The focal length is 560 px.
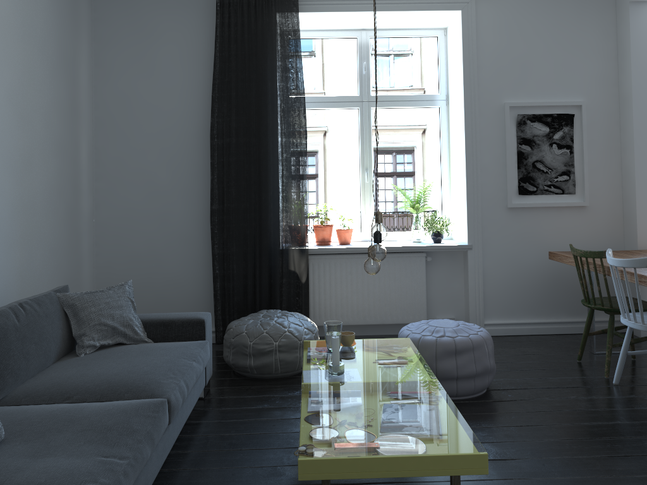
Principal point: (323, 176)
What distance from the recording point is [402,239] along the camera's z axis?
517 cm

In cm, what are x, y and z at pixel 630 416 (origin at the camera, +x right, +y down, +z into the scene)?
(165, 129, 298)

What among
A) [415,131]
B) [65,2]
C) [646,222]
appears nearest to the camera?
[65,2]

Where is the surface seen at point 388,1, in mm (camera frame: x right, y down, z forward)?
(554, -1481, 4715)

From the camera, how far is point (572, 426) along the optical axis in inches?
113

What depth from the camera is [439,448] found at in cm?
850

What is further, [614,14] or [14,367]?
[614,14]

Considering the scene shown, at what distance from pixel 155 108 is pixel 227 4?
106cm

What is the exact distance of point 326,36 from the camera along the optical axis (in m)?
5.19

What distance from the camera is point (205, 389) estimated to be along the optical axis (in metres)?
3.38

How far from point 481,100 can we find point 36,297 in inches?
142

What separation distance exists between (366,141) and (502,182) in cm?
127

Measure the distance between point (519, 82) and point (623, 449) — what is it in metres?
2.99

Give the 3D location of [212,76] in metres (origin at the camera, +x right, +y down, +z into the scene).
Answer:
(-0.93, -0.84, 4.69)

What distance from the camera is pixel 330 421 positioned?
9599mm

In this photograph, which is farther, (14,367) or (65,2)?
(65,2)

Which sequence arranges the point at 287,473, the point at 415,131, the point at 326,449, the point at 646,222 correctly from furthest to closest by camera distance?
the point at 326,449 > the point at 415,131 > the point at 646,222 > the point at 287,473

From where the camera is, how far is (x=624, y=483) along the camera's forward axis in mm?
2316

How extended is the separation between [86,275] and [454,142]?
10.9ft

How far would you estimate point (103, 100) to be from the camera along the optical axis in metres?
4.66

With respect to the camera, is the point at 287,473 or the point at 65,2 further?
the point at 65,2

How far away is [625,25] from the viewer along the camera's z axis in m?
4.63

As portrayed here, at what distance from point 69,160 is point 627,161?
447 cm
